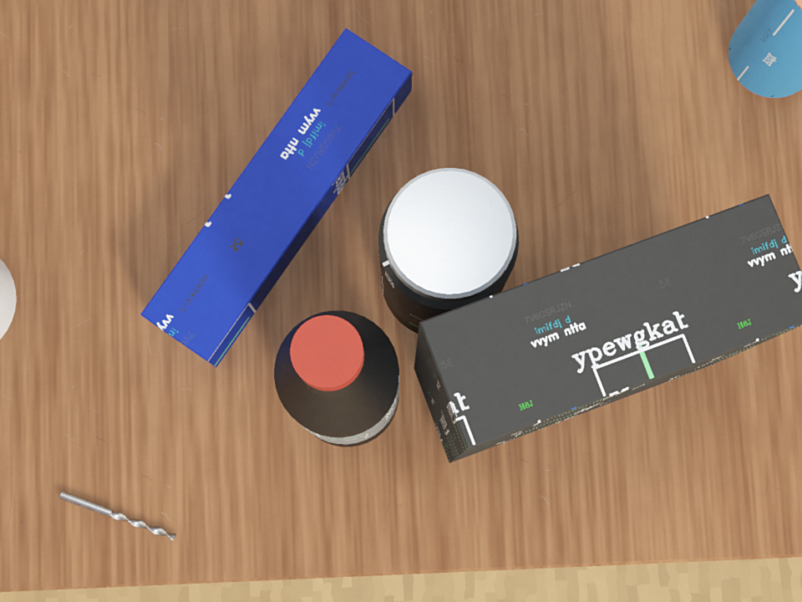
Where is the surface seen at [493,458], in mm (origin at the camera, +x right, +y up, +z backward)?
(53, -90, -793)

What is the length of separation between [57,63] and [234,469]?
265 millimetres

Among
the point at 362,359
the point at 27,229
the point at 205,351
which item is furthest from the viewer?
the point at 27,229

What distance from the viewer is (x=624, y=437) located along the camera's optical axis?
79.5cm

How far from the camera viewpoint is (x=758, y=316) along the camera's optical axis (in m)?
0.595

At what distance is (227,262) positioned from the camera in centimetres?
77.0

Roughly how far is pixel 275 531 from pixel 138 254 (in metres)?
0.180

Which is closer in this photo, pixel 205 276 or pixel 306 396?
pixel 306 396

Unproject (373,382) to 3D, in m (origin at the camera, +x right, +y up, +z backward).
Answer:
(-0.012, -0.037, -0.632)

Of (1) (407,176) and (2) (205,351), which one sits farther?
(1) (407,176)

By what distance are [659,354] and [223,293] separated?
274mm

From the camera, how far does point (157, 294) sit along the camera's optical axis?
2.517 ft

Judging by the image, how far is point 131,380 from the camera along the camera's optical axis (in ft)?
2.621

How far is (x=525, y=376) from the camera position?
1.938ft

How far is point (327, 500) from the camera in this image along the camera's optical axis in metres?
0.789

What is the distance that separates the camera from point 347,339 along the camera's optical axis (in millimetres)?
570

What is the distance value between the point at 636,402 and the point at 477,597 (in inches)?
33.66
